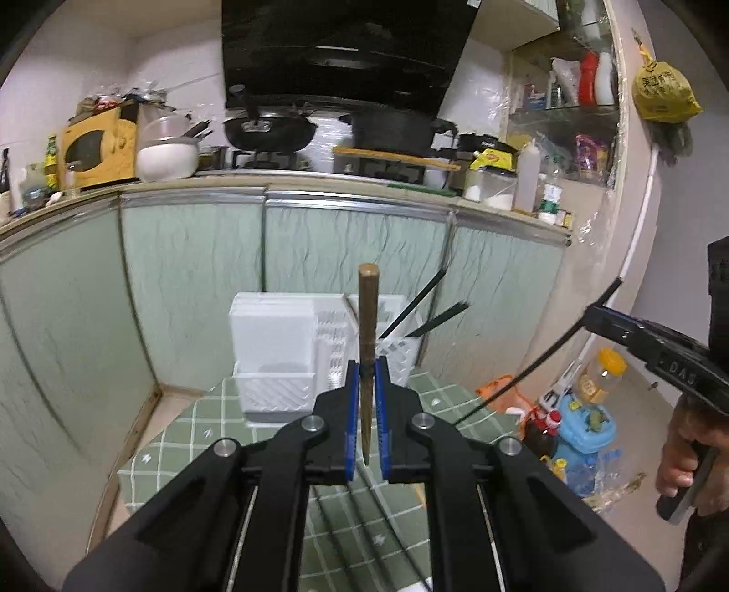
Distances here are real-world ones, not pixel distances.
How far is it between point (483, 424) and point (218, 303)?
0.690 m

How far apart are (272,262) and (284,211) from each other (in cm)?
12.8

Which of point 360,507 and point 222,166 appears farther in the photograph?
point 222,166

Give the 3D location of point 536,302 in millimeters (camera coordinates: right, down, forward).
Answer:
(563, 3, 792)

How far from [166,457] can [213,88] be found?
134.6 centimetres

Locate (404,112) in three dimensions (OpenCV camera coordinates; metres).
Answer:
(0.125, -0.584, 0.719)

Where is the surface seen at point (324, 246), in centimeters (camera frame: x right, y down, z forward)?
(-9.5, -13.1, 65.8)

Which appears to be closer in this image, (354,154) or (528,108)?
(354,154)

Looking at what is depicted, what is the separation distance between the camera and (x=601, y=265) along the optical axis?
578 millimetres

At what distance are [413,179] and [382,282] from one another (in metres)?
0.444

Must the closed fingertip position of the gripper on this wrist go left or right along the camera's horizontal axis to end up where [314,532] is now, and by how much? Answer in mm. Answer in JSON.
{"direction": "left", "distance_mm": 57}

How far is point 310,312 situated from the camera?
0.341 metres

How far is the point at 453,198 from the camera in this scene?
2.120ft

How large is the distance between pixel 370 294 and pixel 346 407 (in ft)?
0.127

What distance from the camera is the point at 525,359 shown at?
901 mm

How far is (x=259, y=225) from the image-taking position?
0.613 meters

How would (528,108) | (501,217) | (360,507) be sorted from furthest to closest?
(528,108), (501,217), (360,507)

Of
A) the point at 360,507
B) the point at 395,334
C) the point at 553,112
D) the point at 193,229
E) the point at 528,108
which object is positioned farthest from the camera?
the point at 528,108

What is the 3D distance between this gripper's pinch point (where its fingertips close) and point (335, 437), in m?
0.055

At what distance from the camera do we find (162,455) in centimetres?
27.1

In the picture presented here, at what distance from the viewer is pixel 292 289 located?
697 mm

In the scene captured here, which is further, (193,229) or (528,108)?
(528,108)

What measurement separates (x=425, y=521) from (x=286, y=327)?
0.305 meters

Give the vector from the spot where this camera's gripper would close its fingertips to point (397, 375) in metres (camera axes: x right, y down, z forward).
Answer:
(0.047, 0.069, 0.251)

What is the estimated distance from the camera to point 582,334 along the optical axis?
674 mm

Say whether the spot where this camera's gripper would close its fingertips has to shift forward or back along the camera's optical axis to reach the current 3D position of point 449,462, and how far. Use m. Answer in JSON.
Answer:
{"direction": "back", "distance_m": 0.070}

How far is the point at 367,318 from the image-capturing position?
0.323ft
